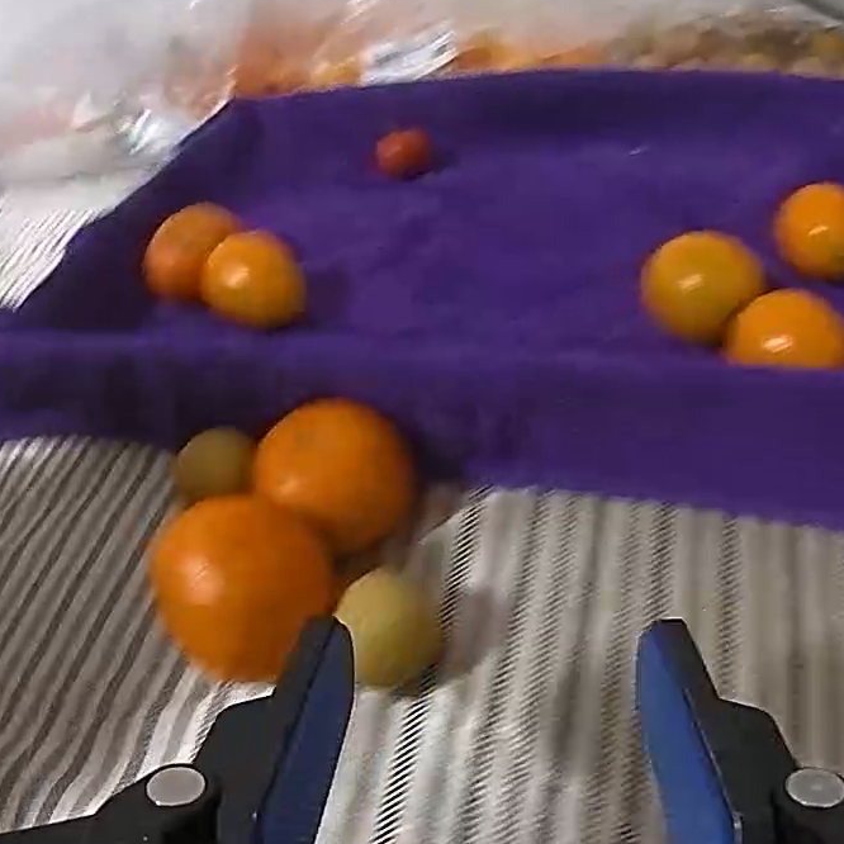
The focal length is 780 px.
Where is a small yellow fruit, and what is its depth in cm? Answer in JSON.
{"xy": [390, 620], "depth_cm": 15.7}
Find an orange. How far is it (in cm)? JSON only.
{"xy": [236, 569], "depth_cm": 15.2}
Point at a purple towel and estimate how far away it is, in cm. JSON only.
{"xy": [475, 306], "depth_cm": 25.4}
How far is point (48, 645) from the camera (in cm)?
18.5
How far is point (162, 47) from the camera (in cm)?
40.8
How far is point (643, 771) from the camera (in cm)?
14.3
